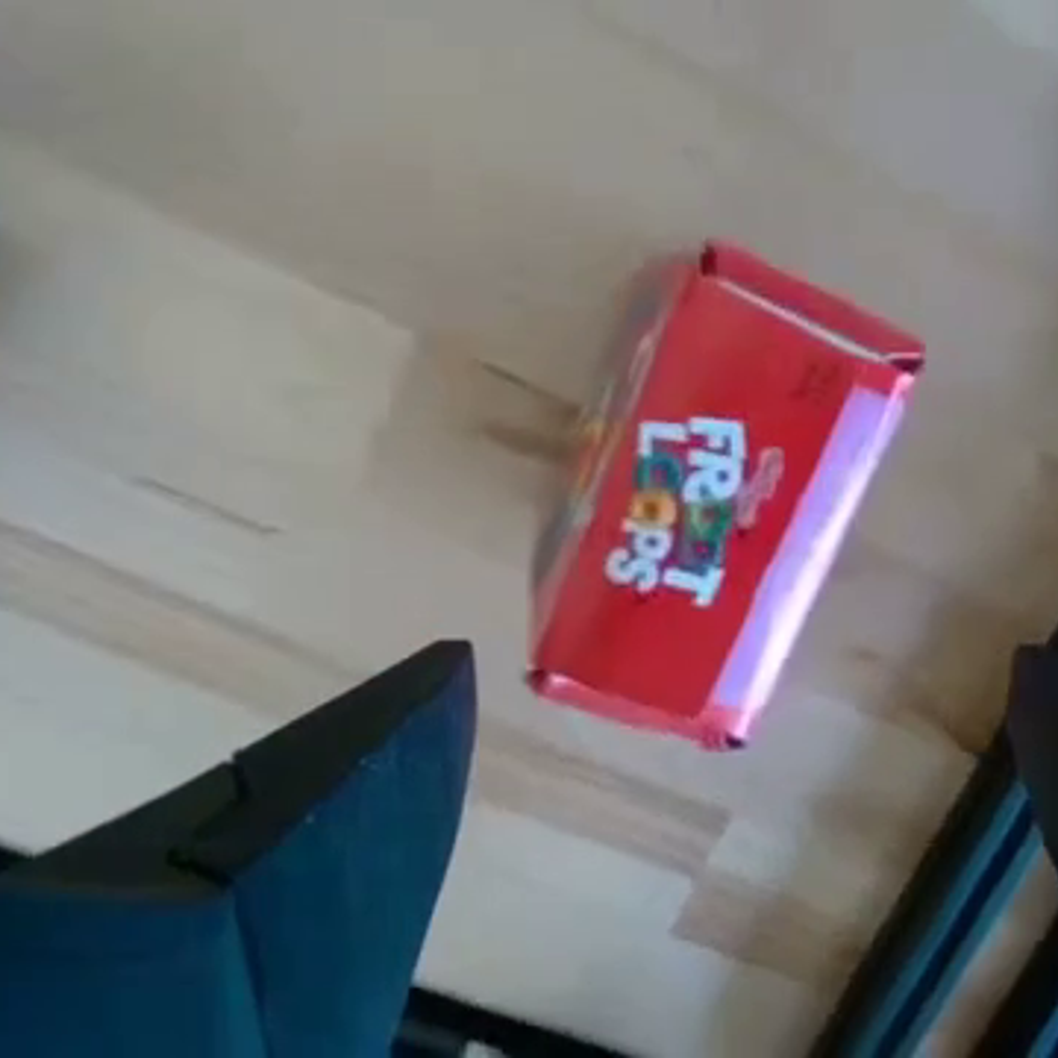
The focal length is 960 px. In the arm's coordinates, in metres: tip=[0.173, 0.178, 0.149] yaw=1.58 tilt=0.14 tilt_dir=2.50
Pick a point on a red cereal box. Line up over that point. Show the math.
Red cereal box: at (721, 492)
Spot straight below the gripper: (709, 580)
Error right in the image: about 0.002 m
Error up in the image: about 0.014 m
Image right, in the arm's axes = (cos(yaw), sin(yaw)) = (cos(1.58), sin(1.58)) = (-0.009, 1.000)
Image up, in the arm's axes = (-sin(yaw), cos(yaw)) = (-1.000, -0.009)
Move = error right * image right + error up * image up = 0.002 * (-0.009, 1.000) + 0.014 * (-1.000, -0.009) = (-0.014, 0.002) m
Target = tip + move = (0.173, 0.178) + (-0.014, 0.002) = (0.159, 0.180) m
Length of the move = sqrt((-0.014)^2 + 0.002^2) = 0.014 m
Lined up before the move (within 0.02 m)? 0.014 < 0.02, so yes
